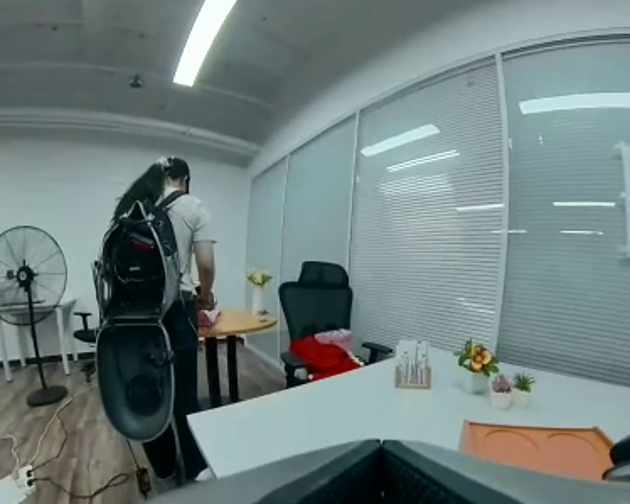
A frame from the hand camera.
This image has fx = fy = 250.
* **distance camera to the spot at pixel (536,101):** 876 millimetres.
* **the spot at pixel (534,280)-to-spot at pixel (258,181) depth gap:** 2514 millimetres.
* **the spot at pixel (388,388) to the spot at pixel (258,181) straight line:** 3151 millimetres.
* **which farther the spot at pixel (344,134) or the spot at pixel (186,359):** The spot at pixel (344,134).
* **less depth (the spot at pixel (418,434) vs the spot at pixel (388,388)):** The spot at pixel (418,434).
